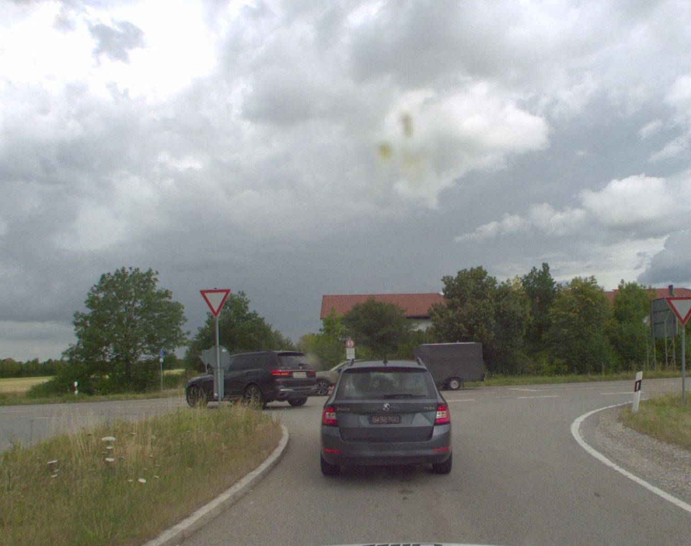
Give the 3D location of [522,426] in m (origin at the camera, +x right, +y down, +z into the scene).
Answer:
(3.63, 3.06, 9.77)

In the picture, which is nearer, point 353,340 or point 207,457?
point 207,457

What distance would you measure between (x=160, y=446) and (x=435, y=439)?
446 cm

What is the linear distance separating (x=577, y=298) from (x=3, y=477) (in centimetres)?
3754

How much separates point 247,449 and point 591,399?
445 inches

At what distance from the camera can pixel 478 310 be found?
35.4 meters

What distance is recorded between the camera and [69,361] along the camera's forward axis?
115 ft

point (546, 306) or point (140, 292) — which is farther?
point (546, 306)

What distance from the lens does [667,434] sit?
7855mm

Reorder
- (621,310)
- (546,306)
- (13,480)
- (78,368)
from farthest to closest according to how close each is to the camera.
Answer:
(546,306) > (621,310) > (78,368) > (13,480)

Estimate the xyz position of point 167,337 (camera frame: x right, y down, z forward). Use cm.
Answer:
(-1206, 452, 3612)

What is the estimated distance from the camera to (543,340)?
135 ft

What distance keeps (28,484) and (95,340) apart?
99.1 ft

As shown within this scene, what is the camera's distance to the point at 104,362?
35992 millimetres

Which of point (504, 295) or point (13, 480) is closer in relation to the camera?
point (13, 480)

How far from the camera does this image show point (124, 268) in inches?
1414

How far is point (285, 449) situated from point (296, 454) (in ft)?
0.58

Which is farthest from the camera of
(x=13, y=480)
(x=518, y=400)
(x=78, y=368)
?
(x=78, y=368)

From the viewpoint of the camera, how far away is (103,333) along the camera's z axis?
33.1 metres

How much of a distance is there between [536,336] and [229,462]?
41.1m

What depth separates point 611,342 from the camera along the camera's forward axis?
1440 inches

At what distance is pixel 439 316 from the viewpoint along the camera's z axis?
35.3 meters

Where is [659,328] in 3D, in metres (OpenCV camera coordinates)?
(19.92, 3.34, 30.33)
